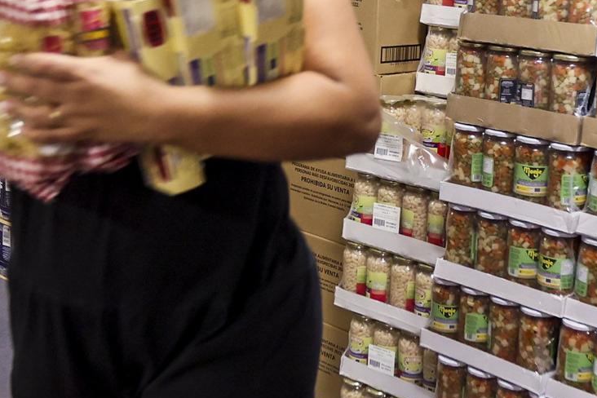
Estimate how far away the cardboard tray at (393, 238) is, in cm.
242.2
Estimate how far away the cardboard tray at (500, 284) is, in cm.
212.9
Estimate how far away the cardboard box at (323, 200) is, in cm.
271.3
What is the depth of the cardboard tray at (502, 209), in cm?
211.1
